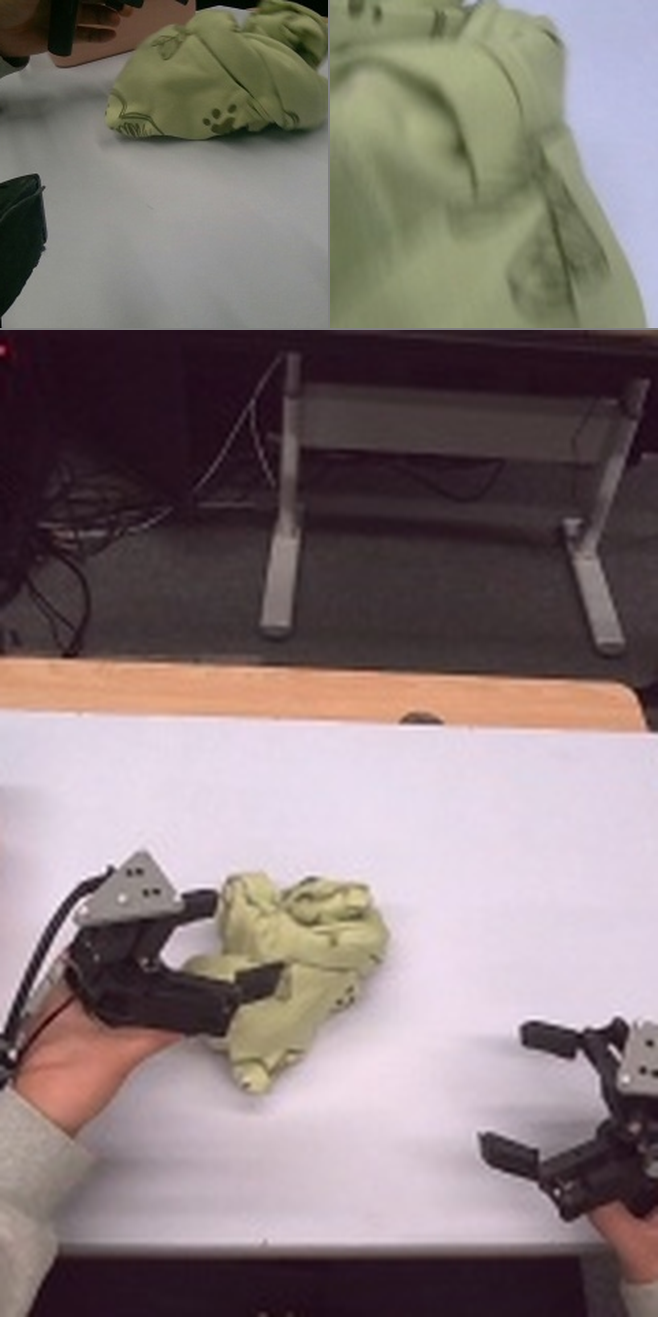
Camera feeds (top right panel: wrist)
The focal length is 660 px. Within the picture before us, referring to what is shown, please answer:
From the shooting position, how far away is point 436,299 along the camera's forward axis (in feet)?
0.359

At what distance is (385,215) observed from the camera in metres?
0.116

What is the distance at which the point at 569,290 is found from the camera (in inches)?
4.72

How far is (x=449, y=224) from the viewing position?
117mm

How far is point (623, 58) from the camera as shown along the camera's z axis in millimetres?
311

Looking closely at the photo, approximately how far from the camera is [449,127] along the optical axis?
126 mm
